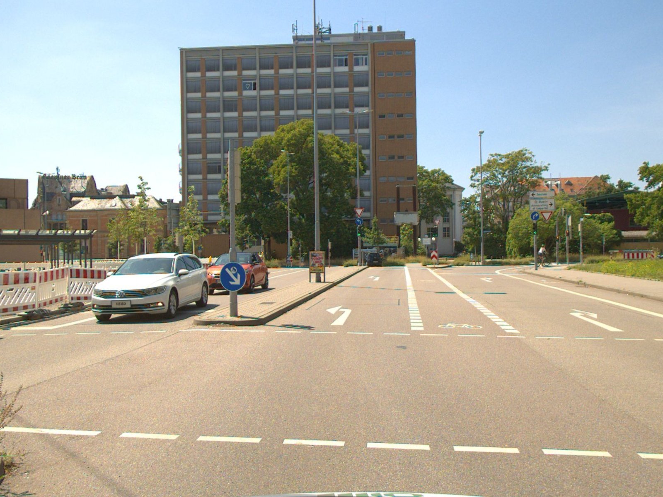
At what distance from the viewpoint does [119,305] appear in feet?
48.7

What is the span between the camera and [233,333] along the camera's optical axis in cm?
1236

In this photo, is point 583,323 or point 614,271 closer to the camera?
point 583,323

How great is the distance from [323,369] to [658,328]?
8.18 meters

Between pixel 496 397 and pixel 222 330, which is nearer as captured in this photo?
pixel 496 397

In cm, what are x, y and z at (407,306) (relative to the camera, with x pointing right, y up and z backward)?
(207, -151, -1829)

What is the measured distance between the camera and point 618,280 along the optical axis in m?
30.0

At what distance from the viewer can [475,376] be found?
8201mm

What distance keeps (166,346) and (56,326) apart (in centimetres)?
530

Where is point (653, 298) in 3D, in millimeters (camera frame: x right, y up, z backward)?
(10334, -1541, -21426)

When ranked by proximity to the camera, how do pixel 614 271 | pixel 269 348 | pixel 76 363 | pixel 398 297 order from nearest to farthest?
pixel 76 363 < pixel 269 348 < pixel 398 297 < pixel 614 271

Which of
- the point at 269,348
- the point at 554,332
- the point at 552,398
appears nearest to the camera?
the point at 552,398

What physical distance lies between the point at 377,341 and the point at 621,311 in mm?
8894

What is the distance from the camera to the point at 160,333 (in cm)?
1274

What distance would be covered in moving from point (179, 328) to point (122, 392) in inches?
246

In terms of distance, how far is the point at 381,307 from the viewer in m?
17.9

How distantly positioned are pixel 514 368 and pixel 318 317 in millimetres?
6945

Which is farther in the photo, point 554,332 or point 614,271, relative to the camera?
point 614,271

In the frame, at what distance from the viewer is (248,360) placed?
9.47 m

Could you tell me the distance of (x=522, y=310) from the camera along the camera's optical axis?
17.1m

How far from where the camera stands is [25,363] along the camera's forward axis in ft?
31.3

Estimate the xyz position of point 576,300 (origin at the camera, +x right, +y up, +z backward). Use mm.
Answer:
(7494, -1526, -20469)

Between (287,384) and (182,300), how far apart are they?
29.6 feet
